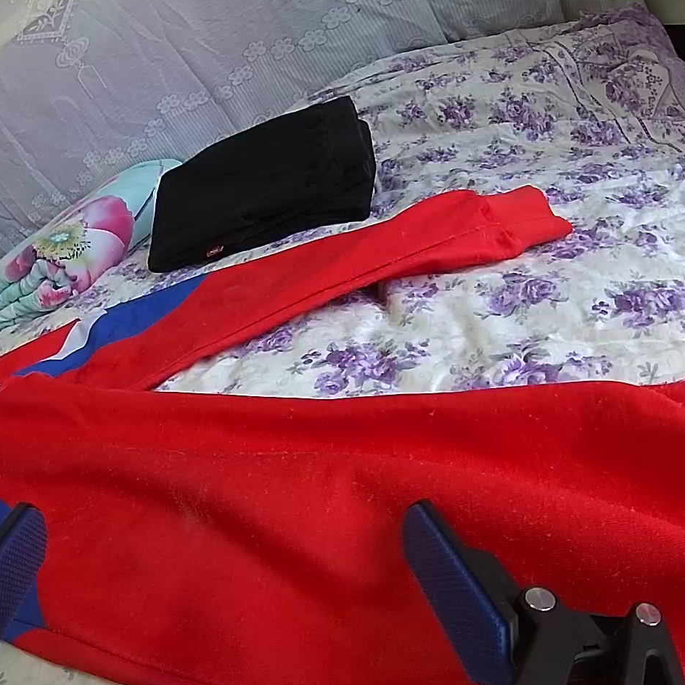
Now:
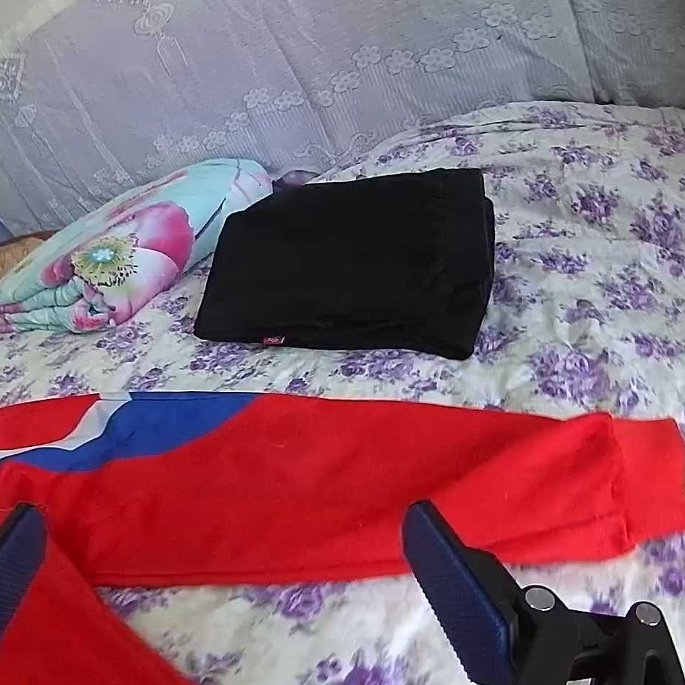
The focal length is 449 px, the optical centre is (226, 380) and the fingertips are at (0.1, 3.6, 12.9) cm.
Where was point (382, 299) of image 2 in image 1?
[290, 193]
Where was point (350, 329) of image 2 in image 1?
[270, 222]
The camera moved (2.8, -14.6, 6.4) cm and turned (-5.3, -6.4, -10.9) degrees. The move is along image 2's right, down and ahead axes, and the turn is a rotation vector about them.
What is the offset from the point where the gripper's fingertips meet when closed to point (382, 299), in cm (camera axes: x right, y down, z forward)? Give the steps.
Same point in image 1: (290, 193)
Lens distortion: too large to triangulate
Depth by eye ≈ 33.4 cm
Right of the camera ≈ 12.2 cm
Down from the camera ≈ -6.4 cm
Offset = (right, down, depth) - fingertips = (12.2, -6.4, 33.4) - (0.1, 3.6, 12.9) = (12.1, -10.0, 20.5) cm
If I closed now, would that point be between the fingertips? no
